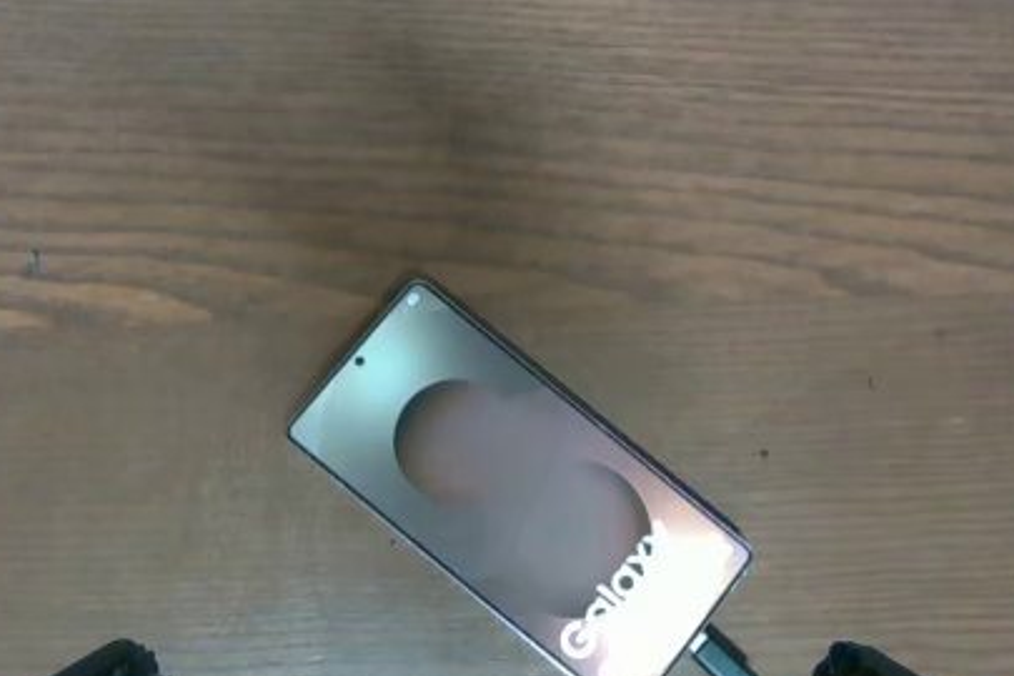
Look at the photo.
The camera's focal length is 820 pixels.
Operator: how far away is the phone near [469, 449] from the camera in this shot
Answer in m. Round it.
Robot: 0.29 m
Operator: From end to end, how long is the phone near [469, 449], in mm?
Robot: 160 mm
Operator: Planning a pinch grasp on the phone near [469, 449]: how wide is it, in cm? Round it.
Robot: 8 cm
